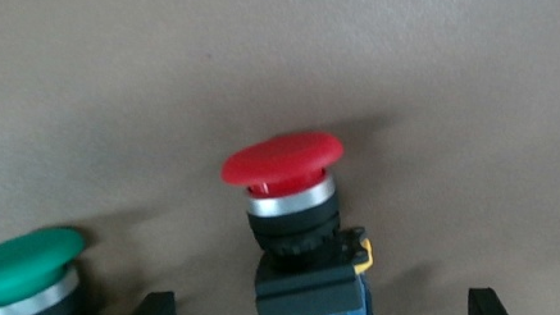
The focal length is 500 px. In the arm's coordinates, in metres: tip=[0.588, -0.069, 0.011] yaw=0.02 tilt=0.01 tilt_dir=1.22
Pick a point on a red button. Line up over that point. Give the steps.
Red button: pixel (295, 243)
Going straight down, the gripper lands at: (322, 298)
Gap right in the image ≈ -0.008 m
Gap up in the image ≈ 0.020 m
Image right, in the arm's axes = (cos(yaw), sin(yaw)) = (cos(0.02), sin(0.02)) = (1.000, 0.020)
Image up, in the arm's axes = (-sin(yaw), cos(yaw)) = (-0.020, 1.000)
Move = gap right × image right + gap up × image up = -0.008 × (1.000, 0.020) + 0.020 × (-0.020, 1.000) = (-0.008, 0.020) m
Goal = tip + move = (0.588, -0.069) + (-0.008, 0.020) = (0.580, -0.049) m
Distance to move = √((-0.008)² + 0.020²) = 0.022 m
Lined up before the move (within 0.02 m)? 0.022 ≥ 0.02, so no
